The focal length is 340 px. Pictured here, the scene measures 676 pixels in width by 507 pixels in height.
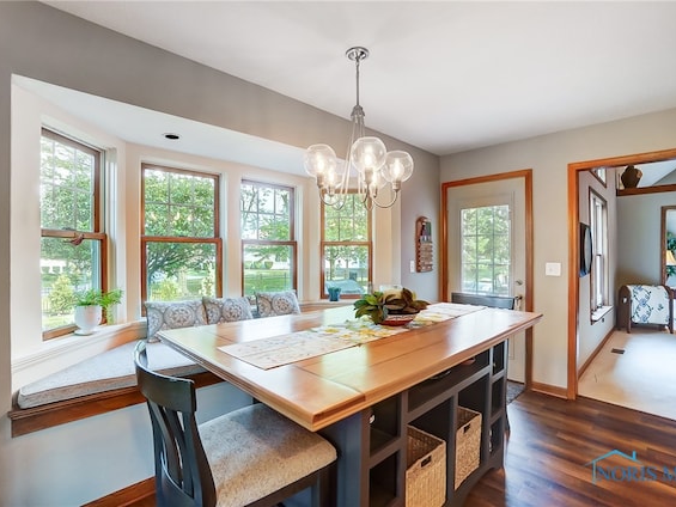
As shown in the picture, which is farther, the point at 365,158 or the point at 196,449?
the point at 365,158

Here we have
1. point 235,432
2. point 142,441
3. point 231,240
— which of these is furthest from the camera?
point 231,240

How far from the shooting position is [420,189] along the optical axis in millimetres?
3675

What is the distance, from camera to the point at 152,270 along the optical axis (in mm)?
2641

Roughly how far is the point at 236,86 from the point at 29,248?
1.46 meters

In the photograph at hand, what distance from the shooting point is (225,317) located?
2.62 m

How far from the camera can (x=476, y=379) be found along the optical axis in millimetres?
1715

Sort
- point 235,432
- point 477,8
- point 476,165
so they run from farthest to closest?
point 476,165
point 477,8
point 235,432

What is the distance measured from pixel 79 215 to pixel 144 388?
169cm

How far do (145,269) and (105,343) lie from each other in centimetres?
62

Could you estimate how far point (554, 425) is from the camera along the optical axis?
8.37 ft

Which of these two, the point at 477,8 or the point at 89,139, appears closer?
the point at 477,8

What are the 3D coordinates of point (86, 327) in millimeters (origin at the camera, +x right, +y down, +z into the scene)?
(-1541, 451, 2060)

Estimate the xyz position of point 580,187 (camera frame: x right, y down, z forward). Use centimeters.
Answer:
(242, -66, 337)

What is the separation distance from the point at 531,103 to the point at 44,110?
312cm

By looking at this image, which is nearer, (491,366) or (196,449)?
(196,449)

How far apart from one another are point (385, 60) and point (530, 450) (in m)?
2.62

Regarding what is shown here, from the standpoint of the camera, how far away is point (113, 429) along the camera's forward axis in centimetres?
178

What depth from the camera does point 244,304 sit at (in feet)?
9.03

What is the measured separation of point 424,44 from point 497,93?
0.86m

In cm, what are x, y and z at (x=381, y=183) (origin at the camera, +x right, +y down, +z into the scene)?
(26, -42, 202)

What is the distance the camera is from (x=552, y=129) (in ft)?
10.1

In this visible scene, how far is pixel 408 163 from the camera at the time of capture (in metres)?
2.01
